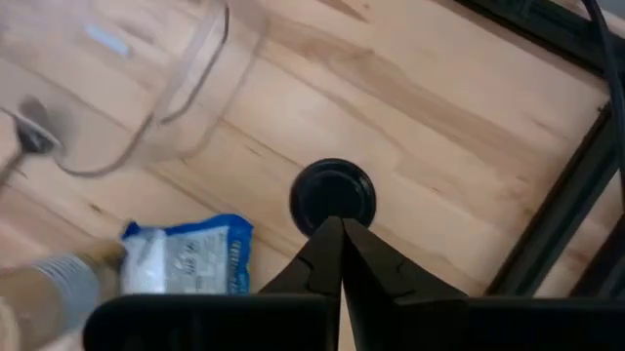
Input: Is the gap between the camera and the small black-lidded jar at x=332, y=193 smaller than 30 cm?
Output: yes
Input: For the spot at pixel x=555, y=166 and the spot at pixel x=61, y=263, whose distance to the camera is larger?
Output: the spot at pixel x=555, y=166
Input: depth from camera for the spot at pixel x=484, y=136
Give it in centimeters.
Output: 25.3 cm
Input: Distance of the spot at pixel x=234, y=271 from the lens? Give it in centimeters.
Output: 23.8 cm
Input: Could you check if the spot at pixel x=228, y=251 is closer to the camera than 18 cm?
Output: no
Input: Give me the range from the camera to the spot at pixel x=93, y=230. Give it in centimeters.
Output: 28.4 cm
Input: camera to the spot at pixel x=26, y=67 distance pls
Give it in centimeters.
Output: 28.3 cm
